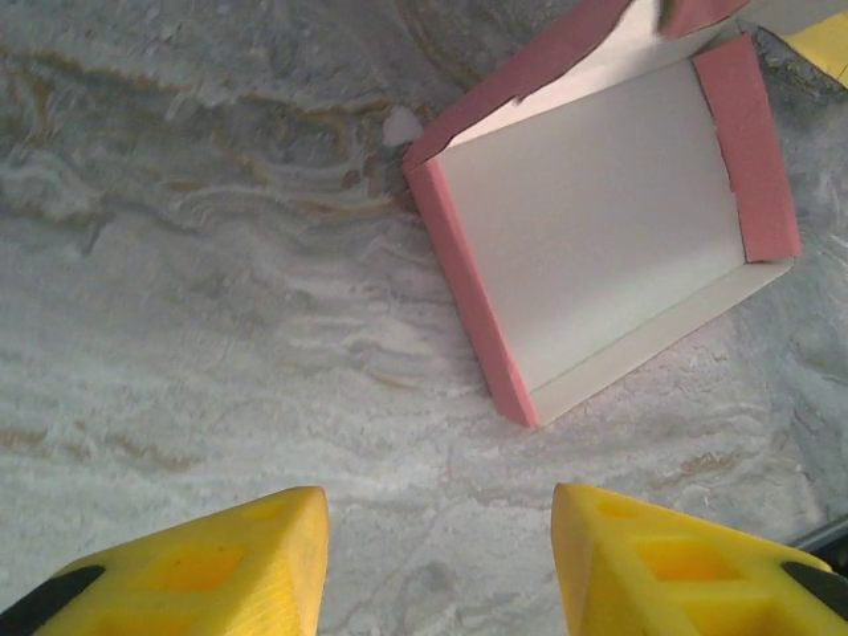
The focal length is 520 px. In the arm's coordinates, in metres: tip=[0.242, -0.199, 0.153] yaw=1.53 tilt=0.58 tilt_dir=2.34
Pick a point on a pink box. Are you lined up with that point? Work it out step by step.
Pink box: pixel (596, 225)
Going straight down, the gripper lands at: (302, 390)
Error right in the picture ≈ 0.154 m
Error up in the picture ≈ 0.077 m
Picture right, in the arm's axes = (cos(yaw), sin(yaw)) = (cos(1.53), sin(1.53)) = (0.041, 0.999)
Picture up, in the arm's axes = (-sin(yaw), cos(yaw)) = (-0.999, 0.041)
Move = error right × picture right + error up × picture up = 0.154 × (0.041, 0.999) + 0.077 × (-0.999, 0.041) = (-0.071, 0.157) m
Goal = tip + move = (0.242, -0.199) + (-0.071, 0.157) = (0.171, -0.042) m
Distance to move = √((-0.071)² + 0.157²) = 0.172 m
Lined up (within 0.02 m)? 0.172 ≥ 0.02, so no
